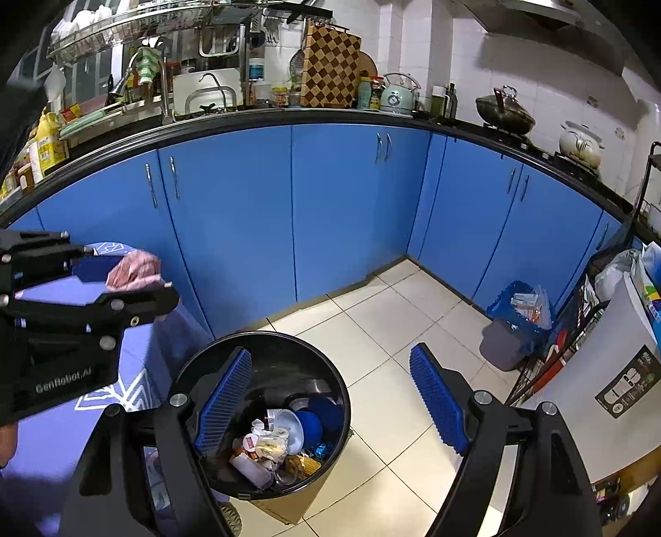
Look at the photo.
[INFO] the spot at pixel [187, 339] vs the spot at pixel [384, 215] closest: spot at pixel [187, 339]
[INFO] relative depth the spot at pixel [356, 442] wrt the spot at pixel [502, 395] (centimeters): -9.8
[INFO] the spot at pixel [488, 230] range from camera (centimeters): 90.8
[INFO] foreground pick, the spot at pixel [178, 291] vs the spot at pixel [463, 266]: spot at pixel [178, 291]
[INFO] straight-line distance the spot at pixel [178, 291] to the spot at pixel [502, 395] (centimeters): 119.4
